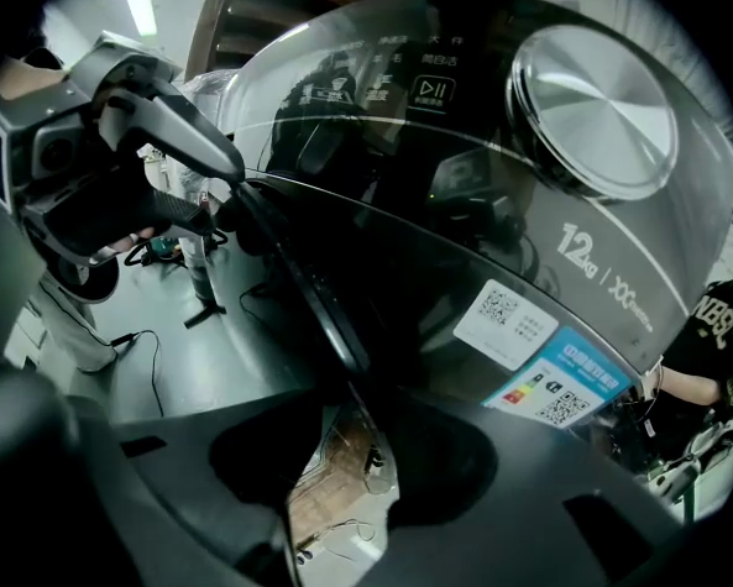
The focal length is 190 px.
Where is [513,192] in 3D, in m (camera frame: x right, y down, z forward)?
(0.054, -0.037, 0.054)

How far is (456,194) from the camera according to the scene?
6.7 centimetres

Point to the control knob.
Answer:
(591,95)

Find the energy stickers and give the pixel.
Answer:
(560,392)

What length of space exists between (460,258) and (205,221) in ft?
0.562

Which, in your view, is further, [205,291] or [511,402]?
[205,291]

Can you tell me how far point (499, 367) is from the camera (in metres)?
0.079

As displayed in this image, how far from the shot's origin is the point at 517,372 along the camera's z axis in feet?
0.245

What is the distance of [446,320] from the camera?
8.8cm

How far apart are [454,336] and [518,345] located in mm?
31

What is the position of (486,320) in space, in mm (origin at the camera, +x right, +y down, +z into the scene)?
(55, 12, 77)

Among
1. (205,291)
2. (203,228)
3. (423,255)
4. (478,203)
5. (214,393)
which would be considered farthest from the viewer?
(205,291)

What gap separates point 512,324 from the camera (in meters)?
0.071

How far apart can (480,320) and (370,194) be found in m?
0.079

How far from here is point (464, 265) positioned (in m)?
0.076

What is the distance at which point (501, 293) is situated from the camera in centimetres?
7.0

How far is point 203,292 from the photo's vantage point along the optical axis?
0.752 meters

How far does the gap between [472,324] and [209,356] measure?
0.937 m

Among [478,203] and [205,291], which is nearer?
[478,203]
